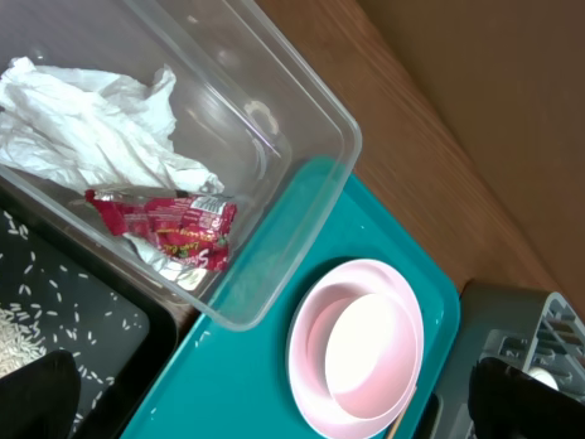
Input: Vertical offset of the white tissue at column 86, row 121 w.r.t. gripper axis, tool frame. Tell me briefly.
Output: Move 1.7 centimeters up.
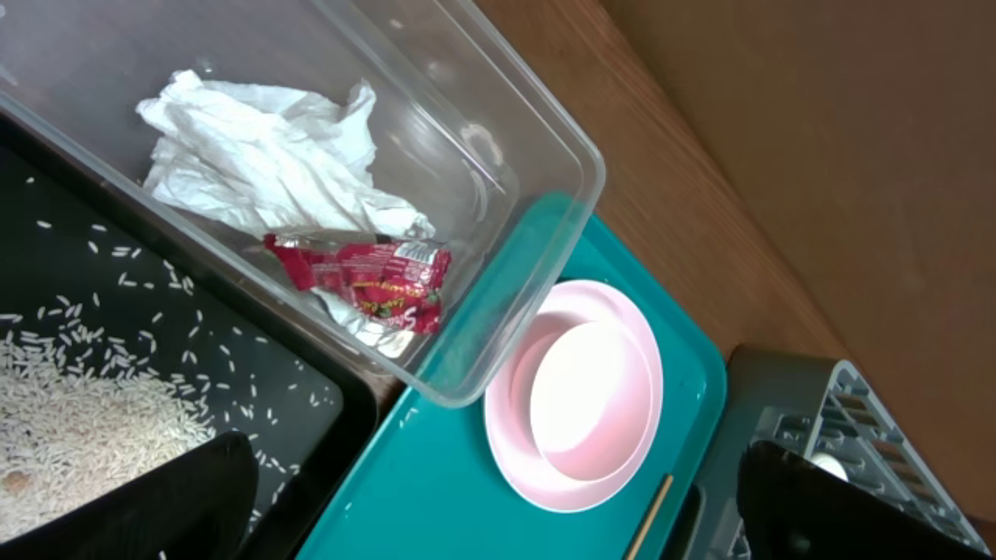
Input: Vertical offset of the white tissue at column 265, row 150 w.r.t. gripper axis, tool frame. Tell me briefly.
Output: Move 1.7 centimeters up.
